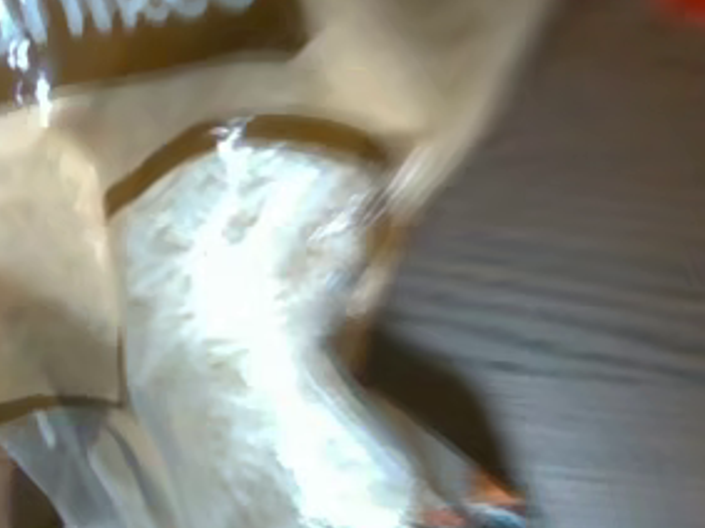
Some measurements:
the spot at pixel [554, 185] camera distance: 6.1 in.
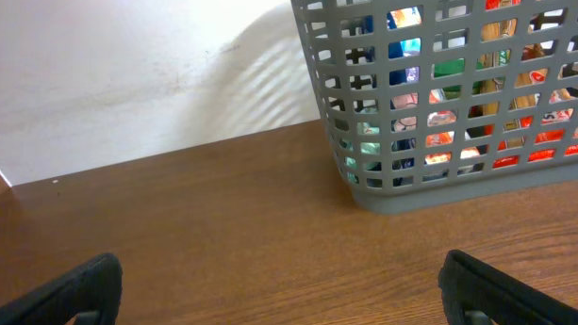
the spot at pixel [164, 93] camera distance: 22.8 in.
